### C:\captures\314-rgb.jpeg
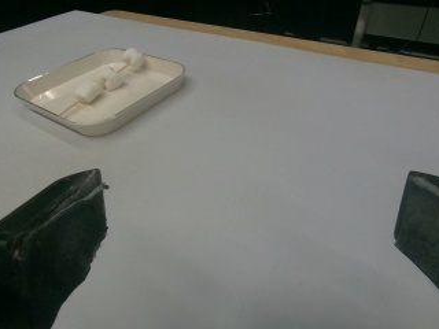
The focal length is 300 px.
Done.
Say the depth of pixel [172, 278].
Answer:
6.8 in.
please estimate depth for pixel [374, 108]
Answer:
11.8 in.
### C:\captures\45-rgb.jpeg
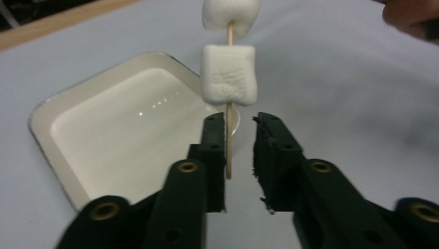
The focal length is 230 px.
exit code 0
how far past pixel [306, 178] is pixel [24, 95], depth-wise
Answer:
6.9 in.
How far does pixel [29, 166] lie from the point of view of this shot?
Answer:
7.6 in.
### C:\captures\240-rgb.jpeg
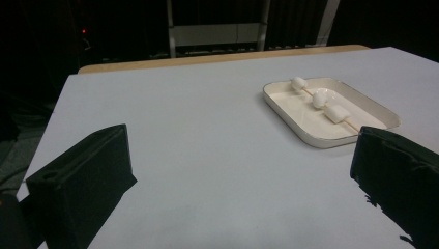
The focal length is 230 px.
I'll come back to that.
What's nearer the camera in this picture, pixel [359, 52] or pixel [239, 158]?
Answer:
Pixel [239, 158].
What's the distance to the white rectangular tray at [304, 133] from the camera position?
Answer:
10.4 in.
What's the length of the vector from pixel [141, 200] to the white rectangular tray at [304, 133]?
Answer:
7.5 in.
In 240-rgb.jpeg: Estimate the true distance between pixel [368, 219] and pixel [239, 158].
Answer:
5.1 in.
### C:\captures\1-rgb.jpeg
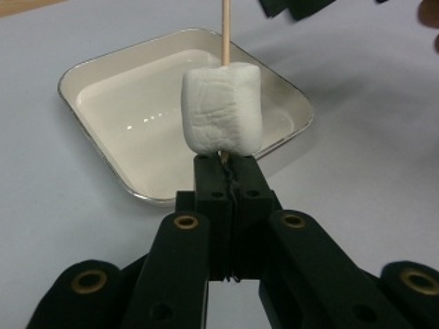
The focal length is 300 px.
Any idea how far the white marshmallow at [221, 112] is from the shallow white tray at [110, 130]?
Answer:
5.6 in.
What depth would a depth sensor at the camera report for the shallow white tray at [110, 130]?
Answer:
8.3 in.
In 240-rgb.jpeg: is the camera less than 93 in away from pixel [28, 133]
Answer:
Yes.
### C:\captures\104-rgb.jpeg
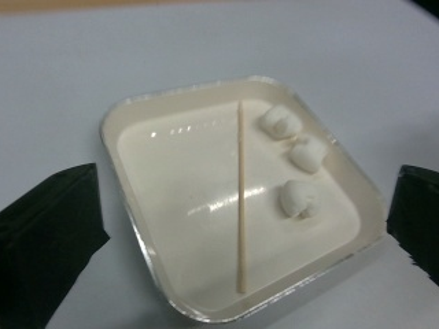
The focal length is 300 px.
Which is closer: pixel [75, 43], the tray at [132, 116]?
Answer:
The tray at [132, 116].
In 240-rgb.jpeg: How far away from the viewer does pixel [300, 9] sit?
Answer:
82.9 in.
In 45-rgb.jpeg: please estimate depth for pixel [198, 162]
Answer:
2.9 in.
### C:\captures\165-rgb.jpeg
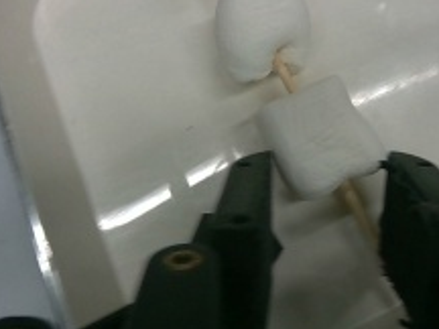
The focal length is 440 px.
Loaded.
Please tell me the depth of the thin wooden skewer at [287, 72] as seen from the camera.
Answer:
4.4 in.
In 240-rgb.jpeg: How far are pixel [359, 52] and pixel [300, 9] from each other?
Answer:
71.3 in.
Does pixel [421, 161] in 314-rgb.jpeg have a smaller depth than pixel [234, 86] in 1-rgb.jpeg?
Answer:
No.
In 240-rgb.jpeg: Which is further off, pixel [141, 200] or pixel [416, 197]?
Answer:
Pixel [141, 200].
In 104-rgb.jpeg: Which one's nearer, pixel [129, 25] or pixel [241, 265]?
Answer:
Pixel [241, 265].
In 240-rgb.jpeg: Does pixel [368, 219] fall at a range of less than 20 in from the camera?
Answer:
Yes.
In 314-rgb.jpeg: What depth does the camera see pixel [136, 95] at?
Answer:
13.3 in.
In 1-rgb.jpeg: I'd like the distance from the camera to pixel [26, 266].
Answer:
5.9 in.
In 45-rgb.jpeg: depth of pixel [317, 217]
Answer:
2.4 in.
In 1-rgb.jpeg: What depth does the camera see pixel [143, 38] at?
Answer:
11.5 in.
